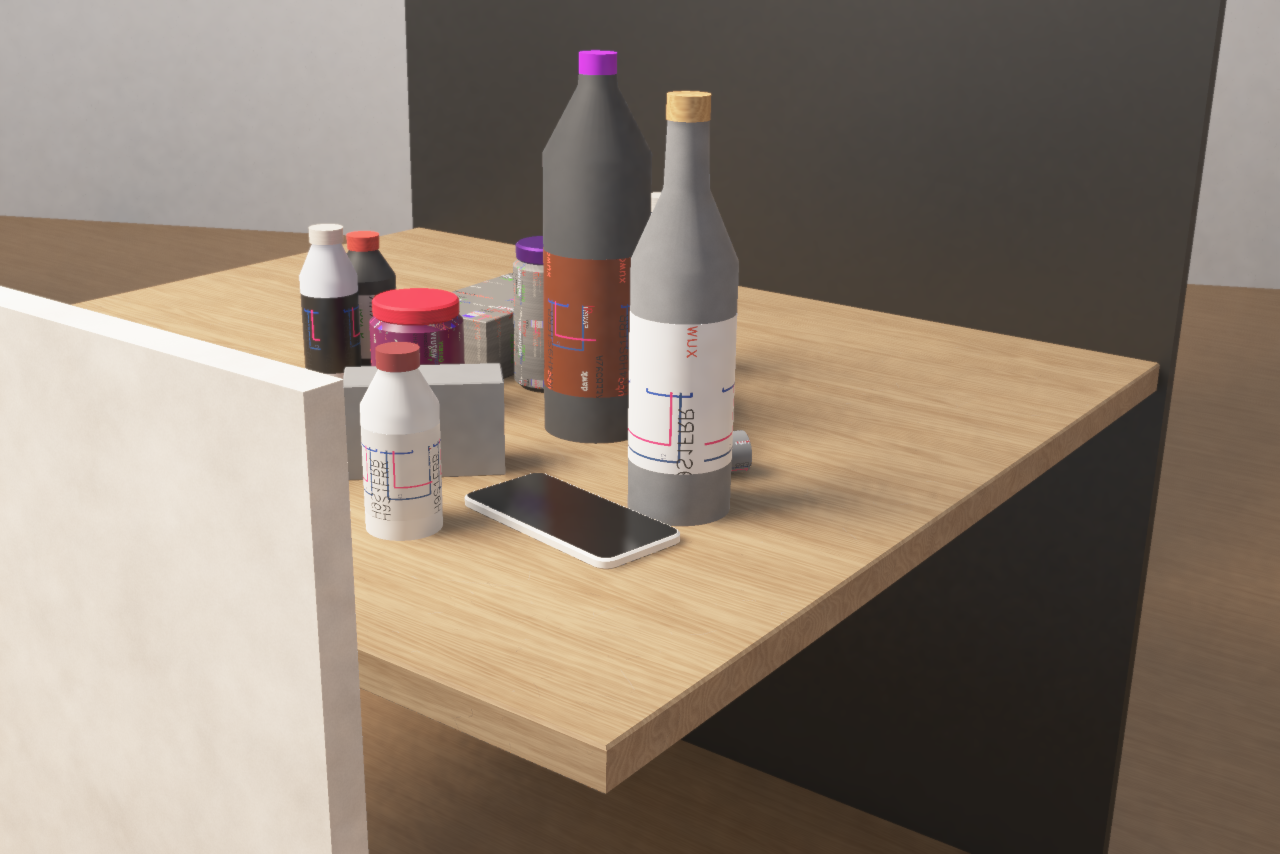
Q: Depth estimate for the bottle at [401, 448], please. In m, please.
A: 1.02m
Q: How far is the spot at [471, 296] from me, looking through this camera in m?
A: 1.44m
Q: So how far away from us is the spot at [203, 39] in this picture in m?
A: 4.84m
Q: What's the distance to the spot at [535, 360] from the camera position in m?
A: 1.35m
